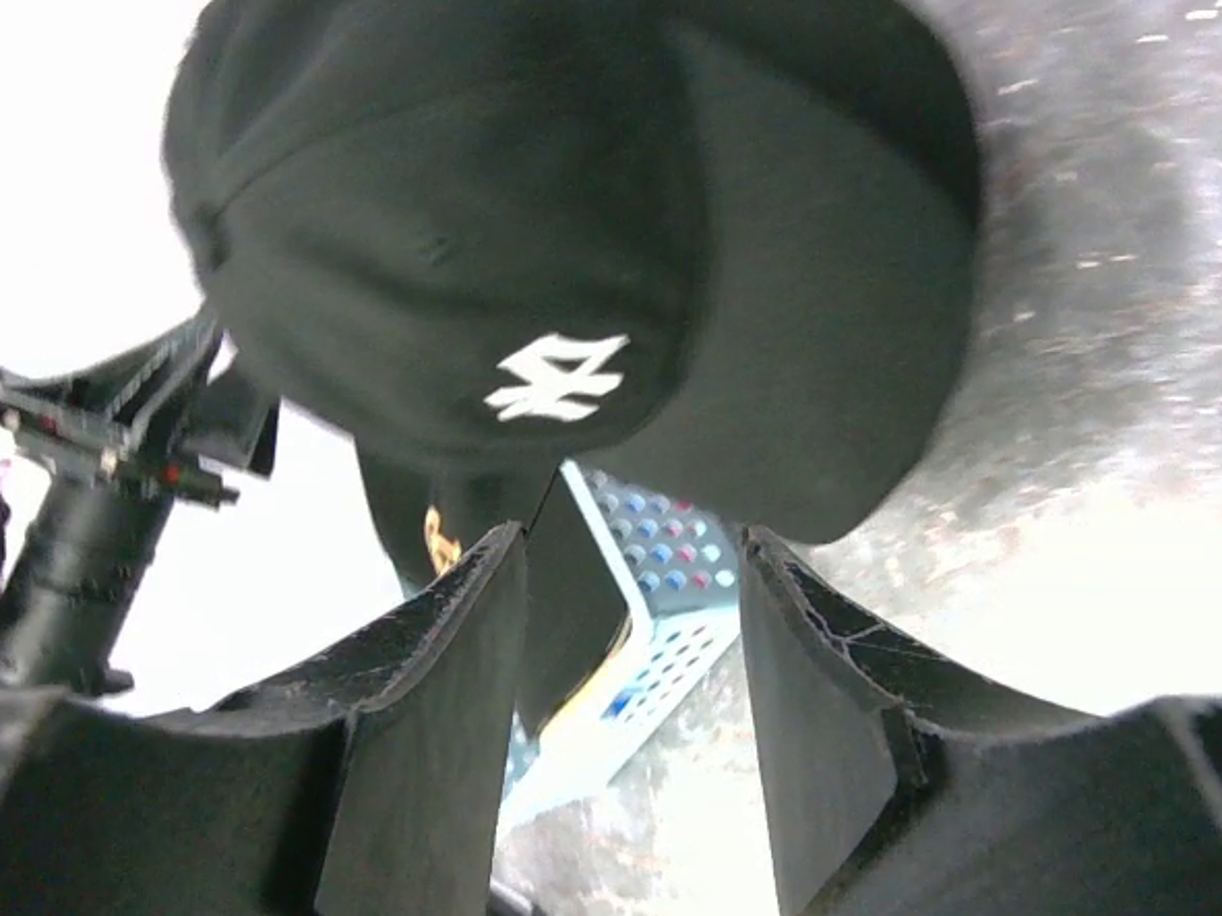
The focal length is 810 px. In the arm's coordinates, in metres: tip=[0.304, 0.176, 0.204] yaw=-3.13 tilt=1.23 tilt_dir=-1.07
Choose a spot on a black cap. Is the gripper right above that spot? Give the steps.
Black cap: at (513, 214)
Where the gripper would land: (1100, 548)
Error right in the image ~ -0.056 m
Error up in the image ~ 0.086 m
Image right, in the arm's axes = (cos(yaw), sin(yaw)) = (cos(-3.13), sin(-3.13)) = (-1.000, -0.012)
Image up, in the arm's axes = (-sin(yaw), cos(yaw)) = (0.012, -1.000)
Move = error right * image right + error up * image up = -0.056 * (-1.000, -0.012) + 0.086 * (0.012, -1.000) = (0.057, -0.085) m
New position = tip + move = (0.304, 0.176) + (0.057, -0.085) = (0.361, 0.091) m
Distance to move = sqrt(0.057**2 + (-0.085)**2) = 0.102 m
Lined up (within 0.02 m)? 0.102 >= 0.02, so no
